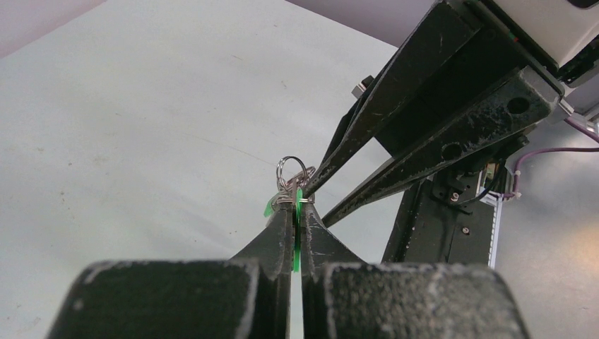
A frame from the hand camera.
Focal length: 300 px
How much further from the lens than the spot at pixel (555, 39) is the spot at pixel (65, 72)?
Around 38.9 centimetres deeper.
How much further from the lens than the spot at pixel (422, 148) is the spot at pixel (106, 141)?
Around 30.8 centimetres deeper.
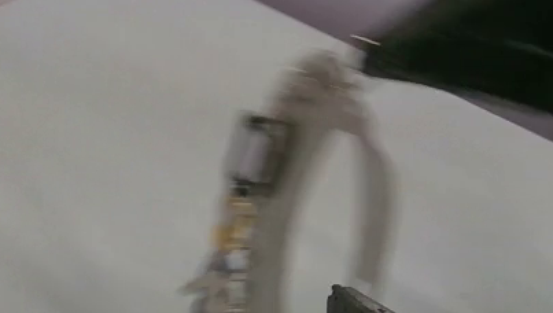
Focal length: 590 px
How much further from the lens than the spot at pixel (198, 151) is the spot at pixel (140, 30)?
Around 13.4 centimetres deeper.
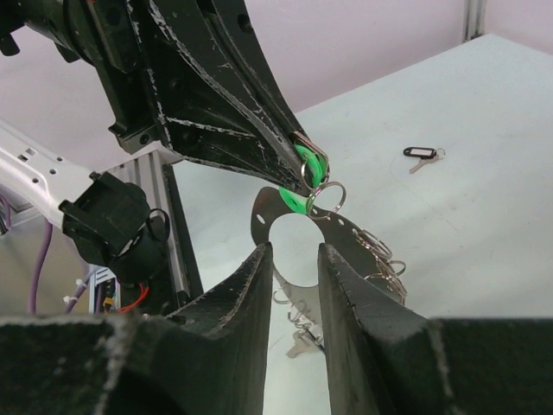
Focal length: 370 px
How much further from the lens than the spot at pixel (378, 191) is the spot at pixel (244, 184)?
Around 9.0 centimetres deeper.
